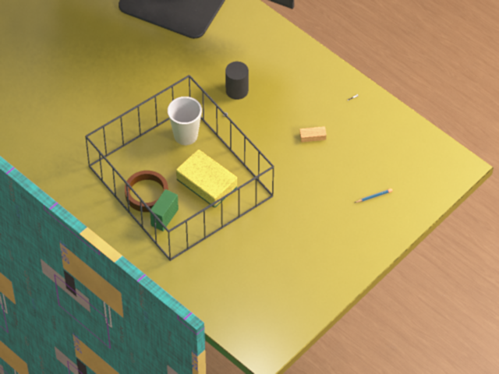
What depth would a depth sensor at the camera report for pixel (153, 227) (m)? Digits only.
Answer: 4.18
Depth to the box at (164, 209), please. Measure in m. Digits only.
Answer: 4.14
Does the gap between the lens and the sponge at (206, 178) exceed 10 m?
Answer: Nope
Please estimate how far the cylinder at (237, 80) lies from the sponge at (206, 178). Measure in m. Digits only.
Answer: 0.25
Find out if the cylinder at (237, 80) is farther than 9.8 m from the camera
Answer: Nope
